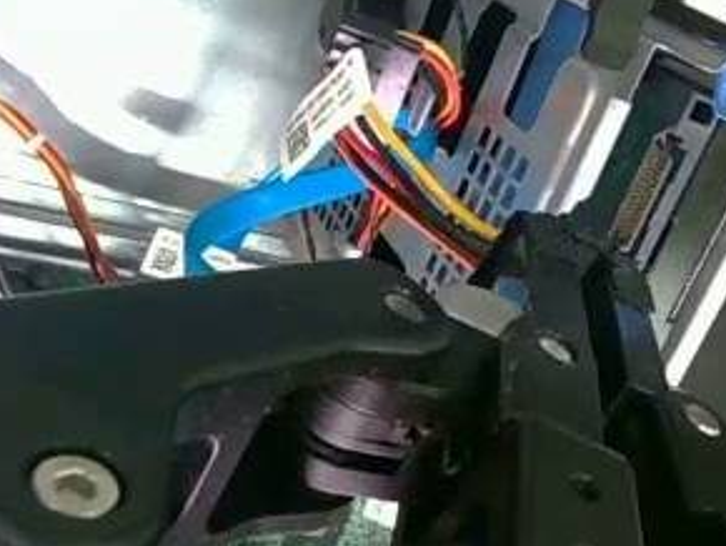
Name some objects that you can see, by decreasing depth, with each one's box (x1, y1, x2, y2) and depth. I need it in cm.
- orange wire: [401, 30, 463, 128], 21.1 cm
- blue flat cable: [185, 128, 436, 276], 19.2 cm

